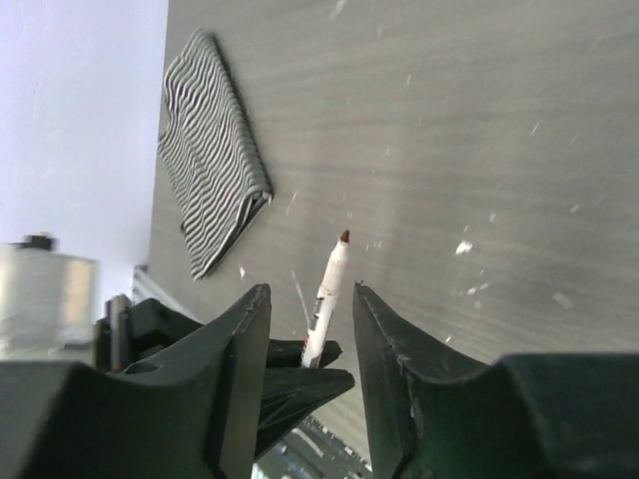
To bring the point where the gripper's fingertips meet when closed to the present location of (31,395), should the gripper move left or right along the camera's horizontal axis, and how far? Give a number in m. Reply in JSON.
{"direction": "left", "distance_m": 0.022}

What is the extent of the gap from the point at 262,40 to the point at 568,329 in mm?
402

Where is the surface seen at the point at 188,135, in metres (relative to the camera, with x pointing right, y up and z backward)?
(-0.173, 0.150, -0.538)

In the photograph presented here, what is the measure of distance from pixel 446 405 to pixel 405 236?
0.249m

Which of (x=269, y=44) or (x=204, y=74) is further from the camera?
(x=204, y=74)

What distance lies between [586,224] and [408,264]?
11.5 centimetres

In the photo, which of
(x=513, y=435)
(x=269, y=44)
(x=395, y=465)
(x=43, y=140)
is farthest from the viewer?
(x=43, y=140)

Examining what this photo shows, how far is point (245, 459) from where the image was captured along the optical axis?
9.7 centimetres

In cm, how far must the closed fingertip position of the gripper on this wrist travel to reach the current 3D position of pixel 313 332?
5.4

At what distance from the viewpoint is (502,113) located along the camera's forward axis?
23.6 cm

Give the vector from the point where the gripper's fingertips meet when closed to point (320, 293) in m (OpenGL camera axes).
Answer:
(0.005, -0.005, -0.034)

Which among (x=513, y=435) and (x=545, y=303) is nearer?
(x=513, y=435)

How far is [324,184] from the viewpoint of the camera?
35.5 centimetres

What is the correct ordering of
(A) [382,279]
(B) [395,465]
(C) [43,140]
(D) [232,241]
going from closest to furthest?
1. (B) [395,465]
2. (A) [382,279]
3. (D) [232,241]
4. (C) [43,140]

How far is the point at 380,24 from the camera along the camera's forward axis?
0.306 m

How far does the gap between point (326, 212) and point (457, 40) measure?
166mm

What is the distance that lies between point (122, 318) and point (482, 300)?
0.205 m

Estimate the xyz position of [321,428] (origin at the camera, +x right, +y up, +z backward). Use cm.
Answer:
(0.7, -17.0, -35.9)

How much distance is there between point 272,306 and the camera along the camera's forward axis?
418mm

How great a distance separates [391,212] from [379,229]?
0.017 m

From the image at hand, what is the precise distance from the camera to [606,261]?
19.7 centimetres

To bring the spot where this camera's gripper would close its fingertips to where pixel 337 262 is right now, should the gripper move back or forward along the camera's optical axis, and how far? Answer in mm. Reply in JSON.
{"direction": "forward", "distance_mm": 25}

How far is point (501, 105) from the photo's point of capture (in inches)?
9.32

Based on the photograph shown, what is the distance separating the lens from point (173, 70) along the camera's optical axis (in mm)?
537

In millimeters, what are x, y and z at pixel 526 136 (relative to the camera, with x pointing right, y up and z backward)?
(124, 63, -226)

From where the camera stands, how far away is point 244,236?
0.460 meters

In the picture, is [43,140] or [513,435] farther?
[43,140]
